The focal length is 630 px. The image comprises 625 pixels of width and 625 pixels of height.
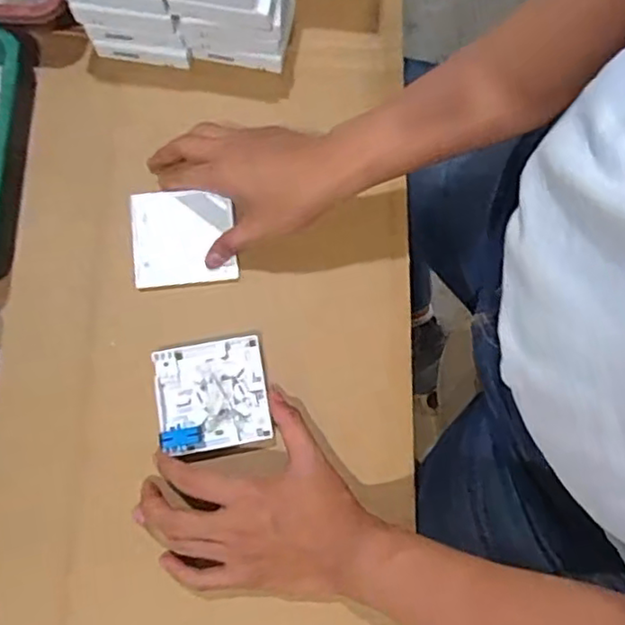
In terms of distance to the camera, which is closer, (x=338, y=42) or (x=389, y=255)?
(x=389, y=255)

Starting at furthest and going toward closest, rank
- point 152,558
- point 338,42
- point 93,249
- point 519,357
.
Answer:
1. point 338,42
2. point 93,249
3. point 152,558
4. point 519,357

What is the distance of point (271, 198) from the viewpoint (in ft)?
1.62

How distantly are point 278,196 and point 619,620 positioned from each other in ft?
1.17

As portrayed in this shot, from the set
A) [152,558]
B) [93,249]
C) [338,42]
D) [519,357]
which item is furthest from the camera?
[338,42]

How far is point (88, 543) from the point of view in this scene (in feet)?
1.67

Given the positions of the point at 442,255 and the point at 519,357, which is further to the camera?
the point at 442,255

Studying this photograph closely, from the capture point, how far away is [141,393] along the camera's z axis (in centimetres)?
53.5

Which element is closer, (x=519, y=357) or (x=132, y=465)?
(x=519, y=357)

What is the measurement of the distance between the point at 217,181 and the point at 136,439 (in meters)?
0.22

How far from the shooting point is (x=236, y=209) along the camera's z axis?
51.8 centimetres

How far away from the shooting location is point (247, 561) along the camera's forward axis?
46.4 cm

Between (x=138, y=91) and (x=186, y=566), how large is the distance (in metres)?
0.42

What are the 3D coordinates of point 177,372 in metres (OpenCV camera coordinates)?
(-0.110, 0.050, 0.526)

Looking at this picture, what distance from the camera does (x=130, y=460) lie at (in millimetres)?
525

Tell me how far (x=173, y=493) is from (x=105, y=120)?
34.7 cm

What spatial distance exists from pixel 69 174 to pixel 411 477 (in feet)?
1.33

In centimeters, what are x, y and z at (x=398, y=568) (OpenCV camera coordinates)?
(5.7, 16.8, 40.6)

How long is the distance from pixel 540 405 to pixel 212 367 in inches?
10.63

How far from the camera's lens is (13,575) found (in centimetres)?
49.4

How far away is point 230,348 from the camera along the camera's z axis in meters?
0.53

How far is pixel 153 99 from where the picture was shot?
60.4 centimetres

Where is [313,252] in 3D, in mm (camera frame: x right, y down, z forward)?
(2, -54, 566)
